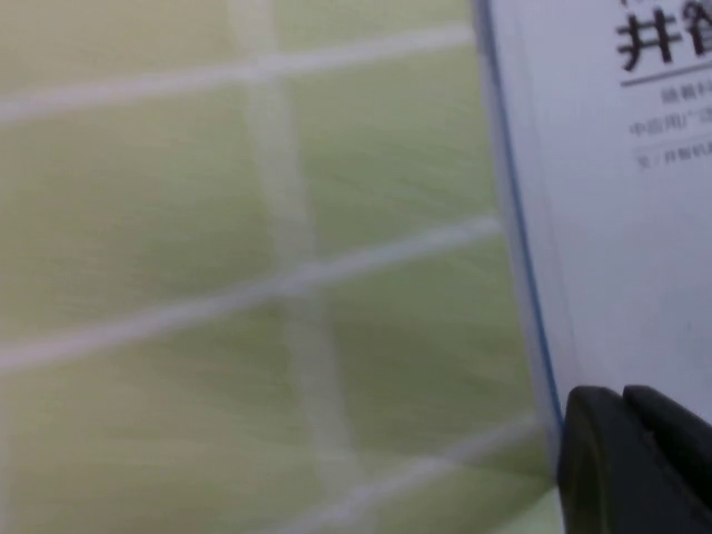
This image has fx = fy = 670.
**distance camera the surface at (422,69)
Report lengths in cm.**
14.7 cm or so.

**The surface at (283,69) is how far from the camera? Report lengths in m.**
Depth: 0.137 m.

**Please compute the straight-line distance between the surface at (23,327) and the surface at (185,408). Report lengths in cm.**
Approximately 3.0 cm.

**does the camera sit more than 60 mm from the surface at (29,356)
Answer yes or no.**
Yes

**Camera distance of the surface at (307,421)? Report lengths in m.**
The surface at (307,421) sits about 0.127 m away.

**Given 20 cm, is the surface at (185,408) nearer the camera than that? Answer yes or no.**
Yes

